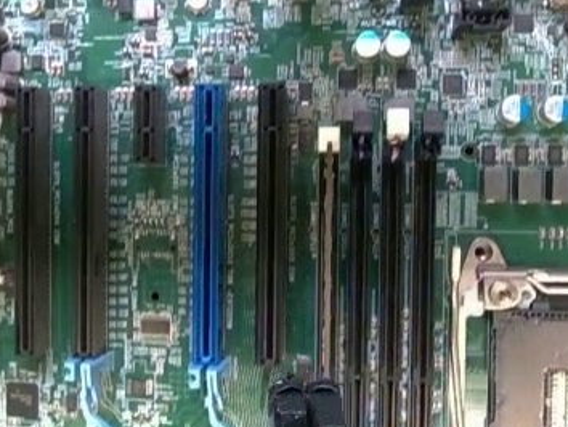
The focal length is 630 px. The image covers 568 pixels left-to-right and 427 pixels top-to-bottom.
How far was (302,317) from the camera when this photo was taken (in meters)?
0.21

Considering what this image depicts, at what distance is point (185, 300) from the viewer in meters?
0.21

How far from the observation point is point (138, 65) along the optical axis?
21.3cm

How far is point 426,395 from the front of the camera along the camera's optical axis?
0.667 feet

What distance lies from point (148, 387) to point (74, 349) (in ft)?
0.09

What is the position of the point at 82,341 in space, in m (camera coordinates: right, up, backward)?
(-0.066, -0.042, -0.204)

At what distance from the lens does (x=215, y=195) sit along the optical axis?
20.2 cm

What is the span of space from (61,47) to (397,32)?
0.369 ft

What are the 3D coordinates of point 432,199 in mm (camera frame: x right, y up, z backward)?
(46, 4, -201)

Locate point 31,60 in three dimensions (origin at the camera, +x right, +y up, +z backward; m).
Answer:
(-0.087, 0.053, -0.214)

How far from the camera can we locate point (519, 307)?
20.2 cm

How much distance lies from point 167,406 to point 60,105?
110mm

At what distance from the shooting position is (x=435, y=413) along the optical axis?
20.4 cm

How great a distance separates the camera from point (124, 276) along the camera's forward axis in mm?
213

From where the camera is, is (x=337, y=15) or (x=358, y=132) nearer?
(x=358, y=132)

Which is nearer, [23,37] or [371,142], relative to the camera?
[371,142]

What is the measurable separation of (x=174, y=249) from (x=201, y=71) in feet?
0.20

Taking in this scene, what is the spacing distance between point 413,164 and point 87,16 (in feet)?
0.40

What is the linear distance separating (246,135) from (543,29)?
0.330 feet

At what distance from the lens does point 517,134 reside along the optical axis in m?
0.20
